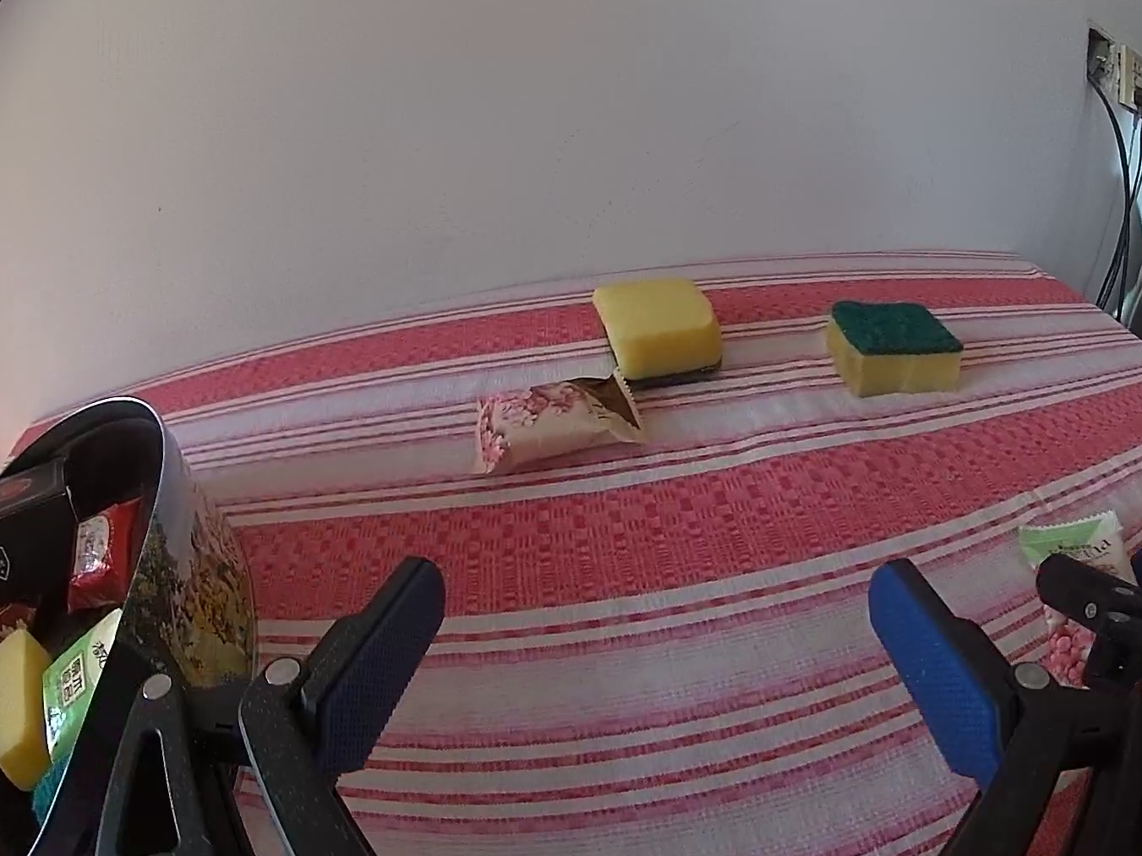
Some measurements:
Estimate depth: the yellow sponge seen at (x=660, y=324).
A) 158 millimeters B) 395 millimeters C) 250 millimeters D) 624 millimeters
C
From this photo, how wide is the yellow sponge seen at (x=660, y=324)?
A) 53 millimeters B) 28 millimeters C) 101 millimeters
A
